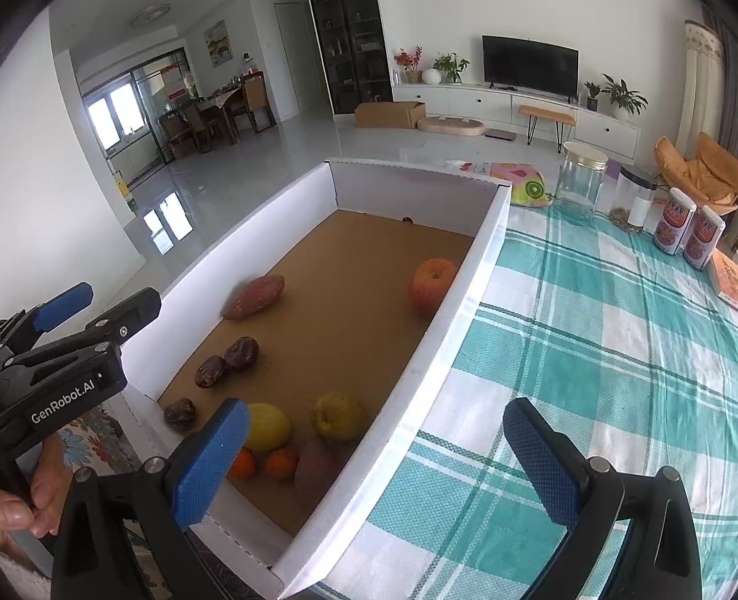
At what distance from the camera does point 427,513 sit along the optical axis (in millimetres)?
204

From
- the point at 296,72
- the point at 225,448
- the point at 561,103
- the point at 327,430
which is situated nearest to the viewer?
the point at 225,448

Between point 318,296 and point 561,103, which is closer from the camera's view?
point 318,296

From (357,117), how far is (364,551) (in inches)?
121.88

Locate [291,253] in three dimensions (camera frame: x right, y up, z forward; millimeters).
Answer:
(-121, 73, 457)

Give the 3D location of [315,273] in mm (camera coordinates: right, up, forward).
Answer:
(-75, 38, 417)

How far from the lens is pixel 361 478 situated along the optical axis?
0.496 ft

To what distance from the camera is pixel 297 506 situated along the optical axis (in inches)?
8.51

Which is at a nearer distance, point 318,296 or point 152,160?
point 318,296

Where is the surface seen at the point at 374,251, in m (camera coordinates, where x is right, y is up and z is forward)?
(0.008, 0.070, 0.431)

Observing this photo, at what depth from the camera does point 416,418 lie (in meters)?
0.218

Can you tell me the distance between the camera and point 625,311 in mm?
298

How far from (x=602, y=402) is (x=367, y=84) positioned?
10.953 feet

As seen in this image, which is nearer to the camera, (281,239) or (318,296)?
(318,296)

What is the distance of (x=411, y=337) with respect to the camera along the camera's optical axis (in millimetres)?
324

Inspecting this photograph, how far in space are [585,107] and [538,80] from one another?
46.5 centimetres

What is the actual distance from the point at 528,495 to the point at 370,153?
2.286m

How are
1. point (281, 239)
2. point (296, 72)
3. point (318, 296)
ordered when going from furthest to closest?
1. point (296, 72)
2. point (281, 239)
3. point (318, 296)

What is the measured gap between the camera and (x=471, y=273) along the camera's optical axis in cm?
24.6

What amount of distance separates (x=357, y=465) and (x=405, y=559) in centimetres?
12.4

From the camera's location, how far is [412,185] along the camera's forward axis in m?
0.421

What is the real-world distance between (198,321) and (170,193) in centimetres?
316.8

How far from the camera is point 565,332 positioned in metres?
0.300
